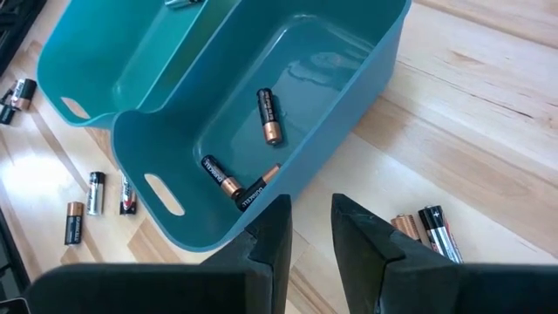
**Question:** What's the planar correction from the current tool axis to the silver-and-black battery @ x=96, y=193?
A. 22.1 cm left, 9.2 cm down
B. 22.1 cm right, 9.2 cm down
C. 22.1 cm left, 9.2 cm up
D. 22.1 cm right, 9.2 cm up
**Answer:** A. 22.1 cm left, 9.2 cm down

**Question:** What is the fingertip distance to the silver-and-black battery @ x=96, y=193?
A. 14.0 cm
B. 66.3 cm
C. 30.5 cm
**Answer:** C. 30.5 cm

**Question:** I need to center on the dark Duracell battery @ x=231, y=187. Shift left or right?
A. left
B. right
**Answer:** A. left

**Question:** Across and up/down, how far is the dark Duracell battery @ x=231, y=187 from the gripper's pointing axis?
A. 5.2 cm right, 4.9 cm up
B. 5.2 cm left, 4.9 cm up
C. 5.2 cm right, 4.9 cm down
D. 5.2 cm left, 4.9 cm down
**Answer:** D. 5.2 cm left, 4.9 cm down

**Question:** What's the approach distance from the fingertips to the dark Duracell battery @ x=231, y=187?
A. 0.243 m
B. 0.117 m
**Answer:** B. 0.117 m

